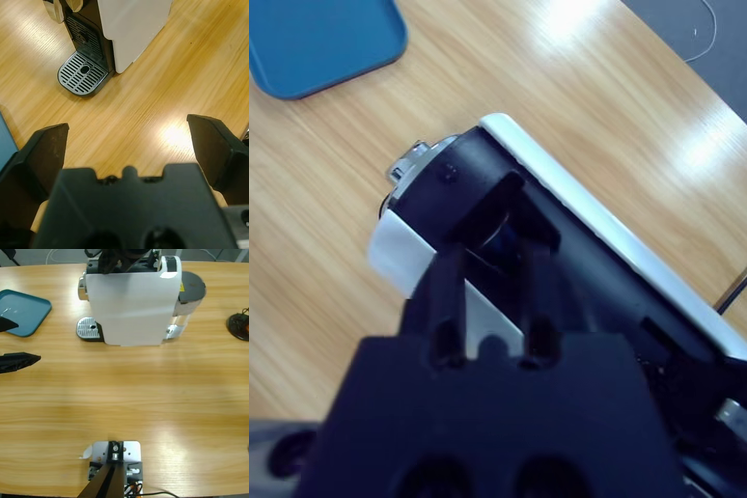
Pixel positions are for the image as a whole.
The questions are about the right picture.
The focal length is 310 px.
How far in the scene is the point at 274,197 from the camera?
1.040ft

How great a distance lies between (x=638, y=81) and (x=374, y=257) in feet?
1.322

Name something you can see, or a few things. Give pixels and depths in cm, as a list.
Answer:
- blue tray (317,42): 34.1 cm

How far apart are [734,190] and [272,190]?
0.528 metres

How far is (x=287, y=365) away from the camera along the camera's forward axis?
298mm

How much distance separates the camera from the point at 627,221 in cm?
36.2

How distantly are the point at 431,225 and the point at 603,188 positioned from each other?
29.6 centimetres

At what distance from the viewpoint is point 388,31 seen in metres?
0.352

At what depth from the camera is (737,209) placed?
1.249 feet

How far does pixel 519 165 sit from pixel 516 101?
27.8 cm

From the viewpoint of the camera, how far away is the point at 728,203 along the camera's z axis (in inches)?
14.97

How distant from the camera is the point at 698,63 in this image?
132.6 cm

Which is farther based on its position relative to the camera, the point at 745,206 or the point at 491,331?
the point at 745,206

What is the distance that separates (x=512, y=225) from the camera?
120mm

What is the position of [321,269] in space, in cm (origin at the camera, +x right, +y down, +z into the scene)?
(-18.2, 2.1, 31.4)

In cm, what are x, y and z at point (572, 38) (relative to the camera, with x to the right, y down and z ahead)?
(9.0, -25.6, 38.6)

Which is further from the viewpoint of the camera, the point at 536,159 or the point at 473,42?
the point at 473,42

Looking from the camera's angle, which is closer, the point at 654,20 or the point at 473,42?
the point at 473,42
